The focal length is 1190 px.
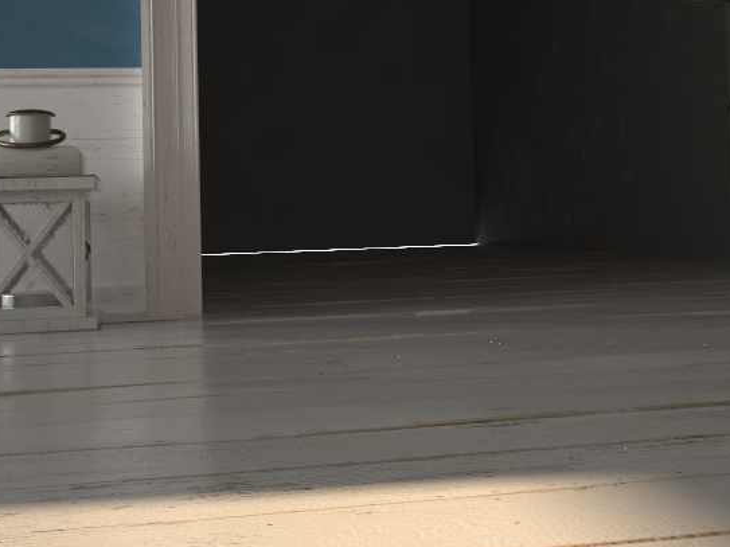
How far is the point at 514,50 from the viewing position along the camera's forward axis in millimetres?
7889

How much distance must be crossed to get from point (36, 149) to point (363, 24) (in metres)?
6.68

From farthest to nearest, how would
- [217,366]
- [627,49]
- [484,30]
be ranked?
1. [484,30]
2. [627,49]
3. [217,366]

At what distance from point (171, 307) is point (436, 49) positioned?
654 cm

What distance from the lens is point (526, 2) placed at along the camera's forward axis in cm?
756

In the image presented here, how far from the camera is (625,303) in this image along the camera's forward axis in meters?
2.75

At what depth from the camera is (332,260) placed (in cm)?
656

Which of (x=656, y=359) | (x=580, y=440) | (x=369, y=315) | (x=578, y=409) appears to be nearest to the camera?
(x=580, y=440)

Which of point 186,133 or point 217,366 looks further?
point 186,133

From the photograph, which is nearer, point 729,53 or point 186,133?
point 186,133

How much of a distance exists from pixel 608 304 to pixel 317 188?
20.9 ft

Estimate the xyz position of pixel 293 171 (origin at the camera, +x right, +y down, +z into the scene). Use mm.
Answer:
(-535, -770, 8967)

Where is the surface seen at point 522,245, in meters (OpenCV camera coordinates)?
(1.05, -0.19, 7.94)

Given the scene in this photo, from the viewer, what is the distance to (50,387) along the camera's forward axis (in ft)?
5.45

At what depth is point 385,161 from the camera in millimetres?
9068

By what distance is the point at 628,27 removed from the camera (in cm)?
585

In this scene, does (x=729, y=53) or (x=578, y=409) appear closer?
(x=578, y=409)

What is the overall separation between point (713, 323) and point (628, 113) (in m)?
3.88

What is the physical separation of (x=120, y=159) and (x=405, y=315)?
802 millimetres

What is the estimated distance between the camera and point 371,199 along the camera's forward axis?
9060mm

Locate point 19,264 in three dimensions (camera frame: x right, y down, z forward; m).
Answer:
(-0.72, -0.02, 2.55)

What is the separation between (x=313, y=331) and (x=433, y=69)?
275 inches

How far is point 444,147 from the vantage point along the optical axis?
913 cm
